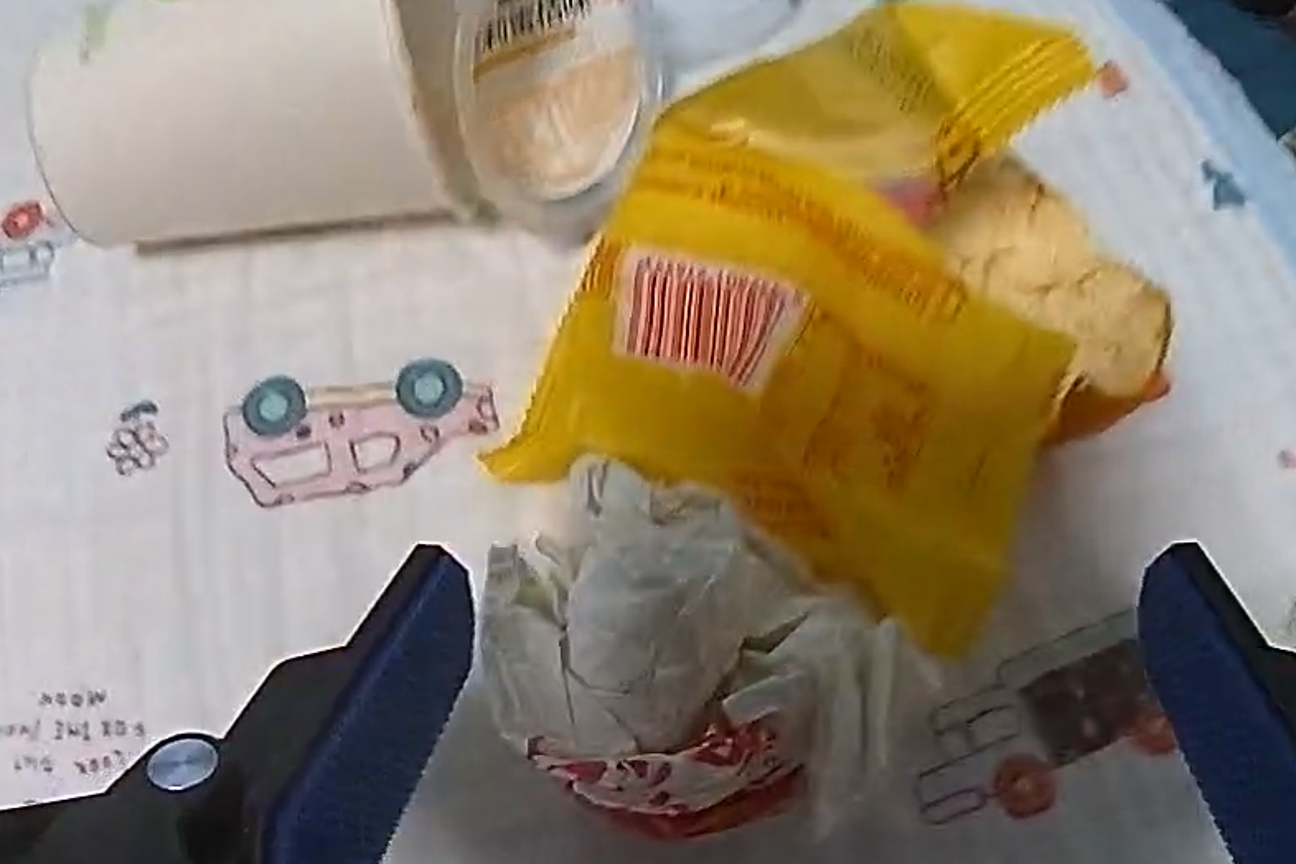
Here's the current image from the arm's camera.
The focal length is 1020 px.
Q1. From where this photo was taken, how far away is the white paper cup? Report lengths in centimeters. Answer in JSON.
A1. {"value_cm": 15.4}

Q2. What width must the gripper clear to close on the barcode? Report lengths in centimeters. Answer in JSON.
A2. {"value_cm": 1.8}

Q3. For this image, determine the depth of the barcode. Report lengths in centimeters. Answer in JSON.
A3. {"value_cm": 16.7}

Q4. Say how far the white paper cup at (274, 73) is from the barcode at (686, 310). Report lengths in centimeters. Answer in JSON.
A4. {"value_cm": 8.3}

